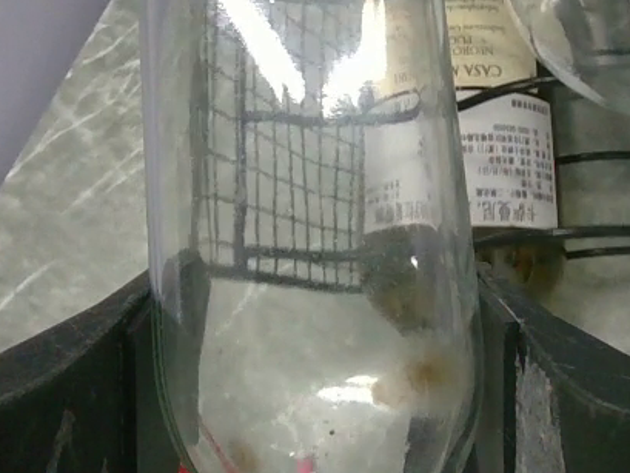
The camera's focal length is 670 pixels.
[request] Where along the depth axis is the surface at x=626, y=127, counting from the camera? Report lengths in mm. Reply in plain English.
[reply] The surface at x=626, y=127 appears at a camera distance of 268 mm.
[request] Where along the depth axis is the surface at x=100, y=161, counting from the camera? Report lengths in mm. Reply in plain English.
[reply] The surface at x=100, y=161 appears at a camera distance of 395 mm.
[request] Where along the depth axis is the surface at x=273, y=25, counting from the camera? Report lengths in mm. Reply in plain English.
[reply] The surface at x=273, y=25 appears at a camera distance of 112 mm.
